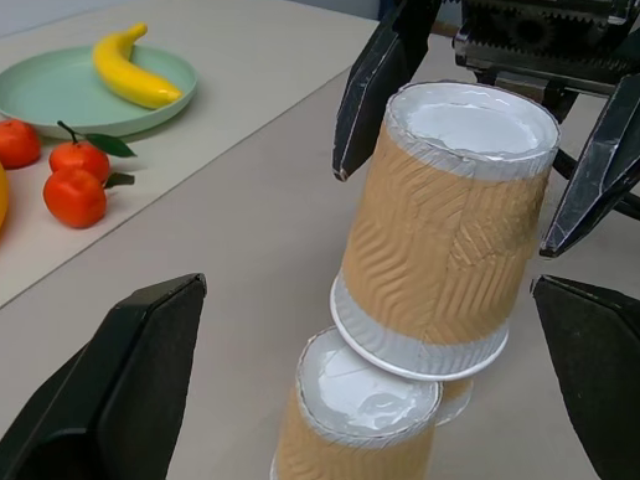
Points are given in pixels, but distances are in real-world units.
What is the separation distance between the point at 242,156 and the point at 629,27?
1.101 feet

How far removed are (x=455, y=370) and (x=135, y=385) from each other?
4.62 inches

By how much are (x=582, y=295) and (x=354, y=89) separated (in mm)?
100

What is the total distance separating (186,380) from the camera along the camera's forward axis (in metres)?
0.090

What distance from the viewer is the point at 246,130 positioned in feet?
1.556

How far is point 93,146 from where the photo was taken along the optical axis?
1.256 ft

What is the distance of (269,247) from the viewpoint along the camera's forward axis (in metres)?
0.347

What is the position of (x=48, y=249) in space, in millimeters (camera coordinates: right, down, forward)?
(-186, 7, 334)

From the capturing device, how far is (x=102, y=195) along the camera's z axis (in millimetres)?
352

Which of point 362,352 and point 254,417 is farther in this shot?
point 254,417

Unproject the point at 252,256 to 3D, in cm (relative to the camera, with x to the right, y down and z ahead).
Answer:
(-4.7, 1.1, 33.9)

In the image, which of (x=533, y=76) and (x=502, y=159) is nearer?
(x=502, y=159)

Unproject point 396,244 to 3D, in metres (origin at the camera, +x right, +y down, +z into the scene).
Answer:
(0.023, 0.002, 0.145)

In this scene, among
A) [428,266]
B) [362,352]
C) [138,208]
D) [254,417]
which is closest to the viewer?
[428,266]

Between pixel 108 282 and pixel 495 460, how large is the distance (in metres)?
0.251

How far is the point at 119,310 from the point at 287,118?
0.444 metres

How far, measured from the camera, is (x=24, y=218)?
1.172ft

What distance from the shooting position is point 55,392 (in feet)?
0.211

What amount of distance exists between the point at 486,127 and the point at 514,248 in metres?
0.036

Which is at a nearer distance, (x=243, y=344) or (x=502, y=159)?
(x=502, y=159)

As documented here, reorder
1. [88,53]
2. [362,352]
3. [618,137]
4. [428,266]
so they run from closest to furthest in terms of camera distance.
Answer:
[618,137]
[428,266]
[362,352]
[88,53]

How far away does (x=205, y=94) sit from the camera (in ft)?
1.745

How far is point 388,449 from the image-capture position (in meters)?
0.159
